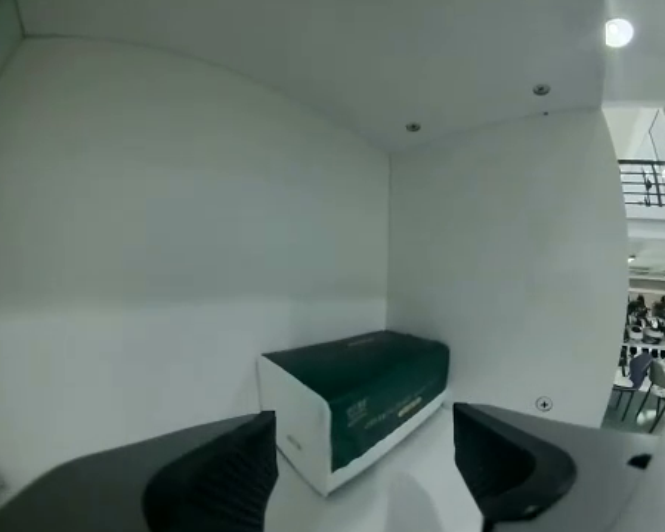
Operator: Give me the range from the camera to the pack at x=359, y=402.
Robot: roughly 109 millimeters
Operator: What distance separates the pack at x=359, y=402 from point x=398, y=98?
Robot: roughly 237 millimeters
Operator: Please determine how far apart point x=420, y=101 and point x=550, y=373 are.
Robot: roughly 260 millimeters
